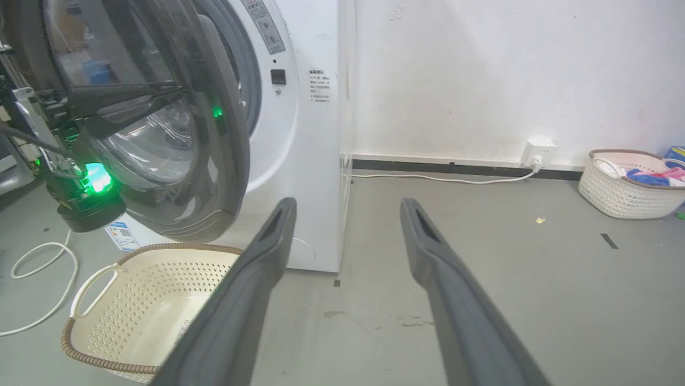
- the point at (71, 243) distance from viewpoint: 76.8 centimeters
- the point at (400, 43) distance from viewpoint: 82.4 centimeters
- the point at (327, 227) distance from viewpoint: 56.1 centimeters
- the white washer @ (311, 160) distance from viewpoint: 46.8 centimeters
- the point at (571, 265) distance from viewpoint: 70.1 centimeters
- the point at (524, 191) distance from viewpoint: 97.3 centimeters
